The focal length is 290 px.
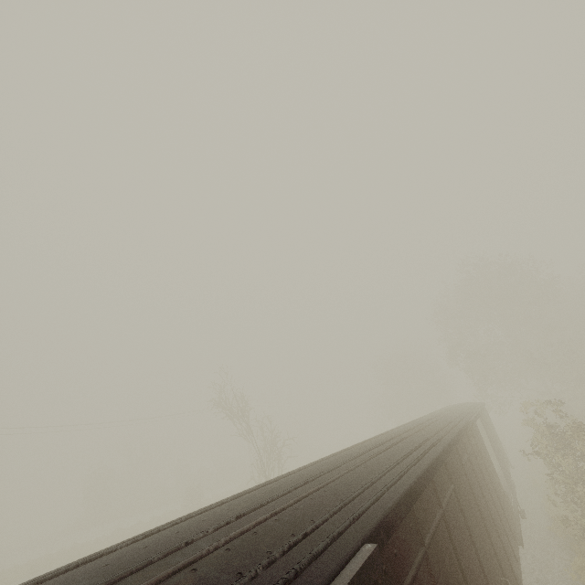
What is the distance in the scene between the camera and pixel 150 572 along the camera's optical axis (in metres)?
2.15

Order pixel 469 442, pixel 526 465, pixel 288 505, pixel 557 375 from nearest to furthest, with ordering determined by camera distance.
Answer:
pixel 288 505 → pixel 469 442 → pixel 526 465 → pixel 557 375

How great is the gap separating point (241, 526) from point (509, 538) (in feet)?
32.4

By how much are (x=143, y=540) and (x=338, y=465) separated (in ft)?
9.93

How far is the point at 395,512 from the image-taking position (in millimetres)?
3113

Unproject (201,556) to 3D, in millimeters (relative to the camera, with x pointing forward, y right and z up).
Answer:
(2295, -714, -2069)

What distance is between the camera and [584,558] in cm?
1033

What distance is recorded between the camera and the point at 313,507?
3.18 metres

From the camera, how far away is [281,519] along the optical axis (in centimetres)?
293

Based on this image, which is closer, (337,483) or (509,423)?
(337,483)

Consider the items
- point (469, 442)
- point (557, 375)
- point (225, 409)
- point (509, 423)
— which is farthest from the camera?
point (509, 423)

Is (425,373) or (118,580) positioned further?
(425,373)

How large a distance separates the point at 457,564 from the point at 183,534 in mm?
3973

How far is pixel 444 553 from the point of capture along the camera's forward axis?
3.93 meters

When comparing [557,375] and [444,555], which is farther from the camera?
[557,375]

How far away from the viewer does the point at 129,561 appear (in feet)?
7.79

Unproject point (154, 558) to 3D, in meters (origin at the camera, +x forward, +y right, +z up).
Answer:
(2.29, -1.08, -2.09)

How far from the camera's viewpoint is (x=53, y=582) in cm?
227

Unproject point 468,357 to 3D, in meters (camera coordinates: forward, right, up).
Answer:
(28.31, 17.03, -6.33)

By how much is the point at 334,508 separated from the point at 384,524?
52 centimetres

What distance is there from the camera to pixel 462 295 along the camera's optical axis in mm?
31625
